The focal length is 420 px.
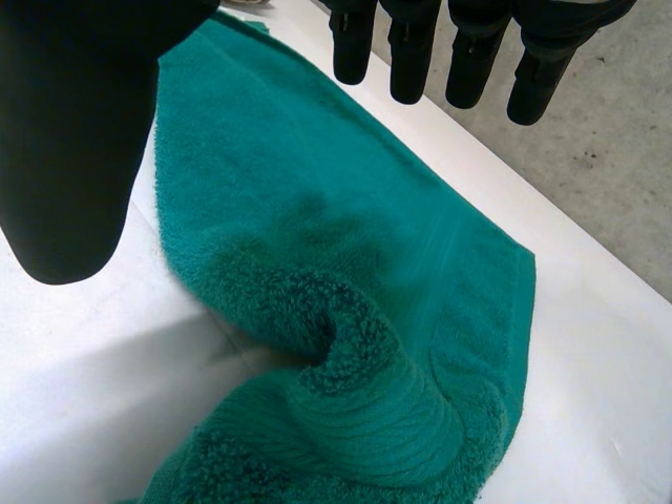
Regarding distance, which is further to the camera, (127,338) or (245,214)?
(245,214)

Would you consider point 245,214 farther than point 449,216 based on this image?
No

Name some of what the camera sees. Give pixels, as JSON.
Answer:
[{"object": "rumpled towel", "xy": [347, 264]}]

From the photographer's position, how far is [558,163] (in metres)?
0.57

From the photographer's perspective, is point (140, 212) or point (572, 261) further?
point (572, 261)

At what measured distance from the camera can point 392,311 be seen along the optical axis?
235mm

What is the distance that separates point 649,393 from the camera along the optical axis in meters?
0.32

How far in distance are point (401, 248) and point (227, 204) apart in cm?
12.1

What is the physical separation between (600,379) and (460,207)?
173 millimetres

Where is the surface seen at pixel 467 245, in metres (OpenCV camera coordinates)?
(0.109, -0.003, 0.334)

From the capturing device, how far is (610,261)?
0.52 meters

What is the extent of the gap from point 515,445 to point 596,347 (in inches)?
6.79

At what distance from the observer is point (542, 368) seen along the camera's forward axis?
28.0cm

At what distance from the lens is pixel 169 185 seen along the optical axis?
0.22 m

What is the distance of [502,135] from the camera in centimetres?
60.6

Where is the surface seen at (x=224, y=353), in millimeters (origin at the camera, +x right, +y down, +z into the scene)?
(-45, 43, 171)

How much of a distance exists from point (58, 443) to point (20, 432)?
0.037ft

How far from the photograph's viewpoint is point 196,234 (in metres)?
0.20
